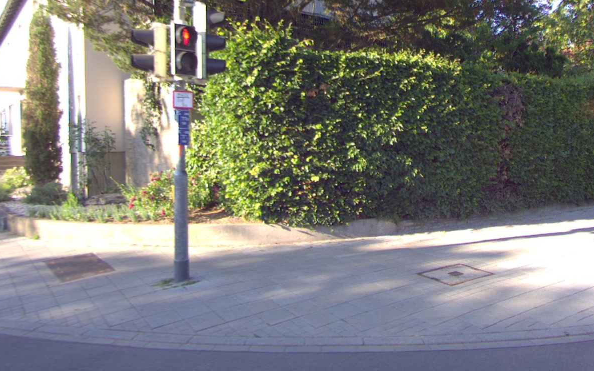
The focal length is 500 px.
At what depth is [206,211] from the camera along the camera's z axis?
860cm

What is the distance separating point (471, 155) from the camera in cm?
891

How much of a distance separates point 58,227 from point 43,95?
6308 millimetres

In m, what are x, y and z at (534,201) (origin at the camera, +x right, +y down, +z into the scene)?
(5.08, 0.33, 10.42)

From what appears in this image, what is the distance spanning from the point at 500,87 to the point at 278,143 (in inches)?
185

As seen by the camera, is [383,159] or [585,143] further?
[585,143]

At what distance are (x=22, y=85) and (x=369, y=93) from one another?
10.2 meters

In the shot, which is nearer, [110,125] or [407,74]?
[407,74]

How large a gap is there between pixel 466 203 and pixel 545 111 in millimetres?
2867

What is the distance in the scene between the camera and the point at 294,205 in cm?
775

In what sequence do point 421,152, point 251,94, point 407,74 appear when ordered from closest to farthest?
point 251,94, point 407,74, point 421,152

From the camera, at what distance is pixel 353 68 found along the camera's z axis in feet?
24.7

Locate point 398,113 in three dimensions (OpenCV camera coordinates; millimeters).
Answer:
(1633, -1106, 7840)

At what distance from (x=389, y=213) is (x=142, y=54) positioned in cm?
468

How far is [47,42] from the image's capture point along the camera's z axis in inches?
529

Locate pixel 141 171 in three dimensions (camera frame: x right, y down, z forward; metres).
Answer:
(-3.73, -0.34, 12.22)

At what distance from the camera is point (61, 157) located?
1394 centimetres

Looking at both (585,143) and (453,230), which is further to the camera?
(585,143)

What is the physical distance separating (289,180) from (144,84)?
494cm

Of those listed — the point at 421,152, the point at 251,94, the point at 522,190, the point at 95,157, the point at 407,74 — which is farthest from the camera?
the point at 95,157

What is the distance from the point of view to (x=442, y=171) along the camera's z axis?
28.3 ft

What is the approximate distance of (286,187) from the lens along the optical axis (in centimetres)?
765

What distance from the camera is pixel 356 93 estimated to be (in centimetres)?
755
